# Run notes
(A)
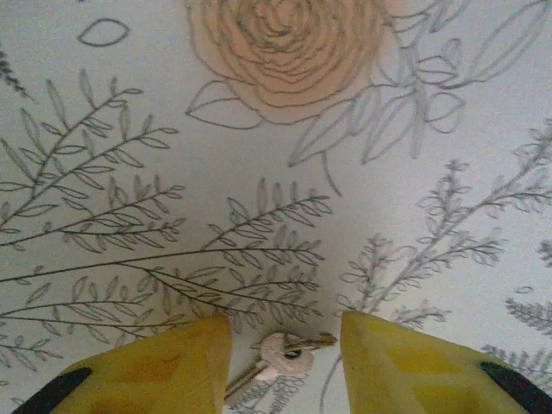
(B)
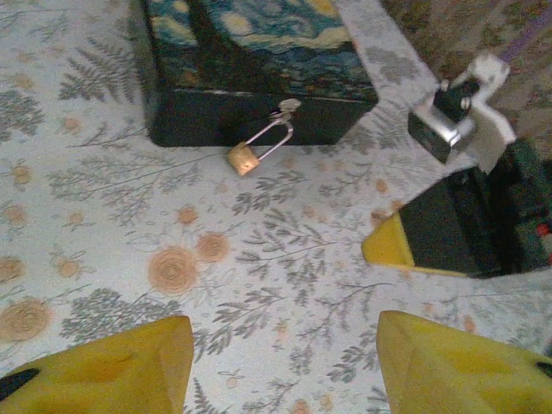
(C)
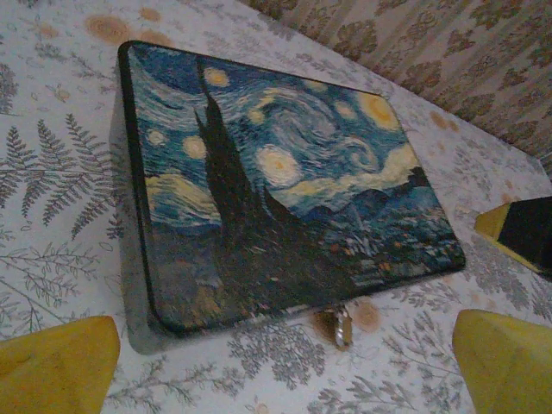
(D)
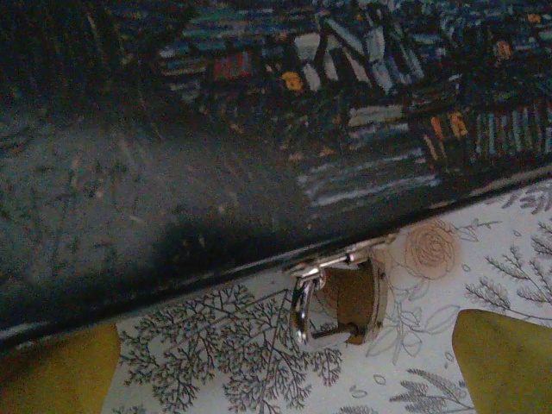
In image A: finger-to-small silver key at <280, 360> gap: 0.5 inches
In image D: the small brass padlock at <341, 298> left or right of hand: right
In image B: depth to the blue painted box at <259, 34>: 13.3 inches
